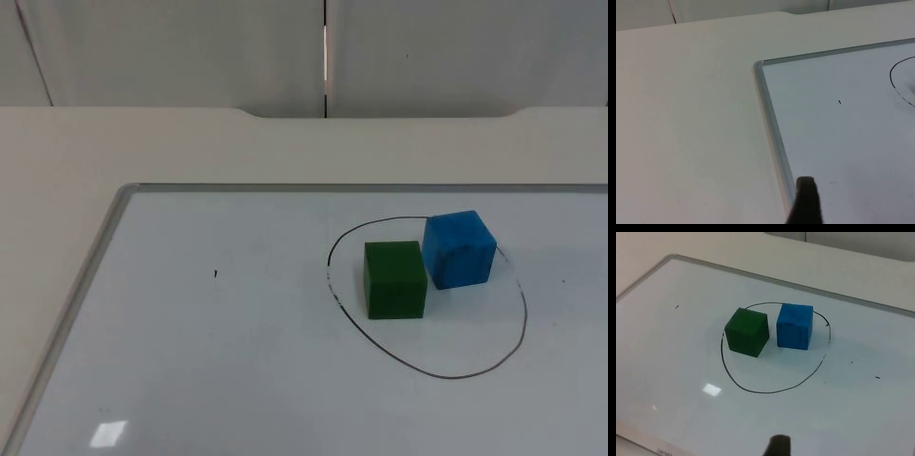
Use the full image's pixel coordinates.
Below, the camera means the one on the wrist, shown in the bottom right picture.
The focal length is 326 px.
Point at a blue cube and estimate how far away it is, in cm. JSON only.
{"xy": [794, 326], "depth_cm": 47.3}
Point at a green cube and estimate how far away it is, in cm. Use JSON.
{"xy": [747, 332], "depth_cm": 47.3}
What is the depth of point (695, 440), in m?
0.418
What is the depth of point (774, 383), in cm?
47.4
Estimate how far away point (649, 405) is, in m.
0.457
